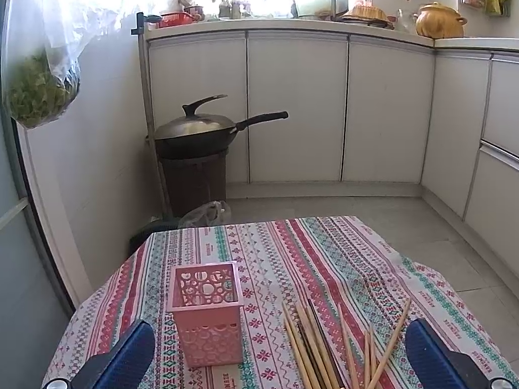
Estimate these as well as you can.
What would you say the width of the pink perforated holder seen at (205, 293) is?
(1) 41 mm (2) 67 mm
2
